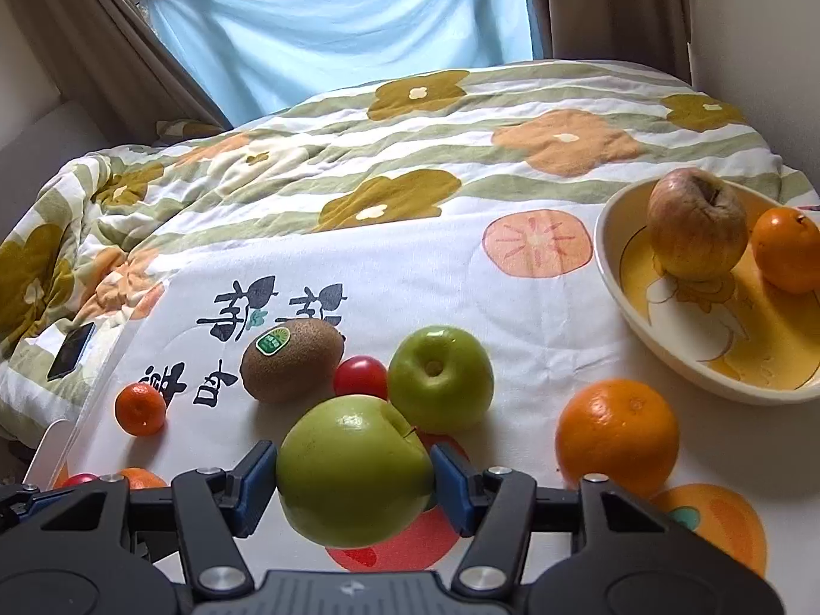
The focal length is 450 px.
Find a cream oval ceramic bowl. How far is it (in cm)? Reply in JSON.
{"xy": [603, 247], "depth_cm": 22.4}
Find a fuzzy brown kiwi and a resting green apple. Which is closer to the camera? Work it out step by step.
Fuzzy brown kiwi: pixel (292, 360), depth ≈ 24.6 cm
Resting green apple: pixel (441, 379), depth ≈ 19.4 cm
Depths: 19.4 < 24.6
Closer to the camera: resting green apple
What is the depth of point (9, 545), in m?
0.05
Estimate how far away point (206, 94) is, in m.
1.42
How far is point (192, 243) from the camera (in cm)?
87.3
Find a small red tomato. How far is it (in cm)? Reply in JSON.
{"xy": [360, 376], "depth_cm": 23.5}
